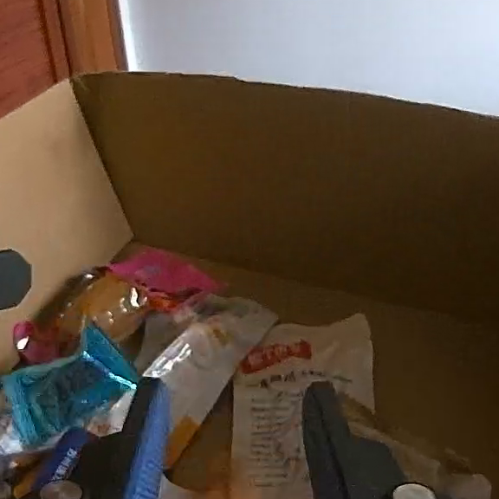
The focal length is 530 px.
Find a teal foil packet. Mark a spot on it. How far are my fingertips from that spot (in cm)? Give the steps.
Where the fingertips would meet: pixel (237, 403), depth ≈ 12.9 cm
Teal foil packet: pixel (57, 395), depth ≈ 23.1 cm
Ahead = object depth − fingertip depth = 23.1 − 12.9 = 10.2 cm
Right of the fingertips ≈ -8.2 cm
Down from the fingertips ≈ 2.8 cm
Straight-line distance = √(ahead² + right² + down²) = √(10.2² + (-8.2)² + 2.8²) = 13.4 cm
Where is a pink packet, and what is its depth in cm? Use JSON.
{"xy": [153, 270], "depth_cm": 31.4}
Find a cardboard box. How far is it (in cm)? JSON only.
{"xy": [481, 243], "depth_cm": 25.4}
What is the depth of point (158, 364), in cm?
25.5
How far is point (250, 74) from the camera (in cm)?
198.2
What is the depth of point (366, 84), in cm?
181.4
